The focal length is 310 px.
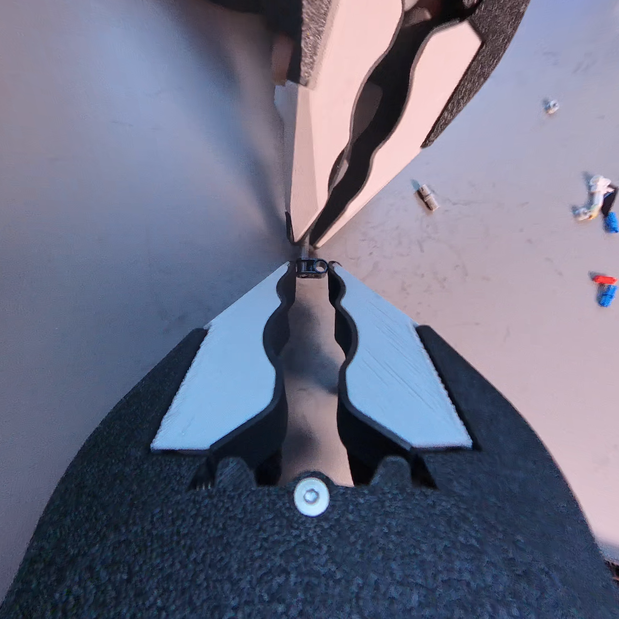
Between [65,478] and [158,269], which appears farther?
[158,269]

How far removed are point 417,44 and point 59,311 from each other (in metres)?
0.17

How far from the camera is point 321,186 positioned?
12.5 cm

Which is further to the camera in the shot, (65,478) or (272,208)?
(272,208)

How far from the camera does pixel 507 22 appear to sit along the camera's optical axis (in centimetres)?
11.1

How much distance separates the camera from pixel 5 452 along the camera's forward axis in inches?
4.72

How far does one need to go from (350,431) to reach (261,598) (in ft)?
0.12

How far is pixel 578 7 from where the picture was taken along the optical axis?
246mm

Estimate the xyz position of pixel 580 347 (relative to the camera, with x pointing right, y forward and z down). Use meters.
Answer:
(0.168, 0.189, 0.023)

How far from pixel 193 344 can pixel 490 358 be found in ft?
0.53

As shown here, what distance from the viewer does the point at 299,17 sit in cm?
9.0

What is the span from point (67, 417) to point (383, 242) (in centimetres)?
16.4

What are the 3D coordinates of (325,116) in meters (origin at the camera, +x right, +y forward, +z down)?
(0.006, 0.108, -0.070)

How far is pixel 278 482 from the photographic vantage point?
0.458 ft

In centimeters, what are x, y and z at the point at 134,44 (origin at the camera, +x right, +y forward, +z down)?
(-8.9, 15.4, -13.5)

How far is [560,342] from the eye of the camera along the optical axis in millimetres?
186

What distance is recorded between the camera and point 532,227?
0.643 ft

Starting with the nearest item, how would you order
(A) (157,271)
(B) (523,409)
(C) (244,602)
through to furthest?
(C) (244,602) < (A) (157,271) < (B) (523,409)

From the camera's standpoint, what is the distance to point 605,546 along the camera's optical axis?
6.74 inches

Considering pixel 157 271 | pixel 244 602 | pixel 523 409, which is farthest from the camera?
pixel 523 409

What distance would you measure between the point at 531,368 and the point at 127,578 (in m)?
0.20

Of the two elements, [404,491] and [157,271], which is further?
[157,271]

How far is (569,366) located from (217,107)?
0.817 feet
